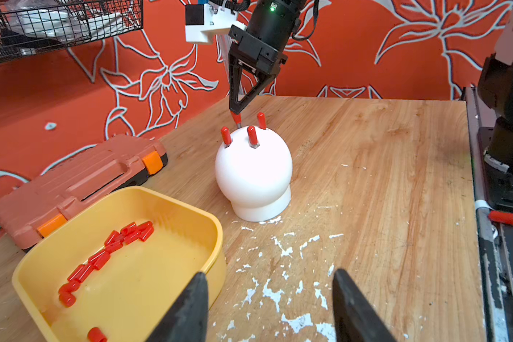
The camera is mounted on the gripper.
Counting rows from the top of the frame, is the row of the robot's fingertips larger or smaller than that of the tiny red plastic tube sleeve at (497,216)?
Larger

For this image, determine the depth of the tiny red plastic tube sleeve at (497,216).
29.7 centimeters

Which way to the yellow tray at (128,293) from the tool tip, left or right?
Left

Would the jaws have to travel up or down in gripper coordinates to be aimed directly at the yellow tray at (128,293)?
Down

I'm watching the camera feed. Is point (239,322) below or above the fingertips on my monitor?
Below

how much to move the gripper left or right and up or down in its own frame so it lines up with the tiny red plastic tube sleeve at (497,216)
Right by 28.2 centimeters; down by 12.1 centimeters

